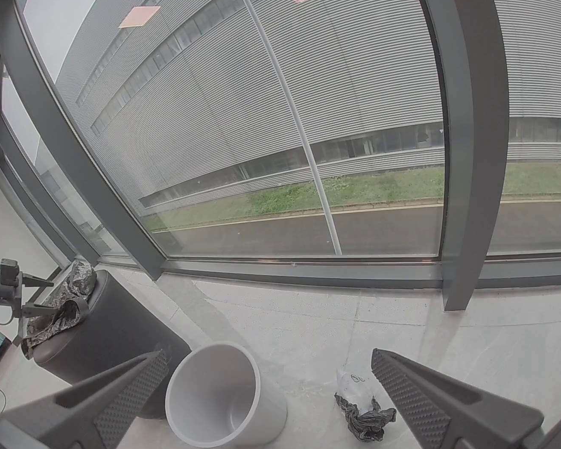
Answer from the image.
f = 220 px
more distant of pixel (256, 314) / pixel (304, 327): Pixel (256, 314).
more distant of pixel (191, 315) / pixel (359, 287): Pixel (191, 315).
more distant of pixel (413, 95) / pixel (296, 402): Pixel (296, 402).
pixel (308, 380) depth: 523 mm.
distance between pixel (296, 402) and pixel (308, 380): 68 mm.
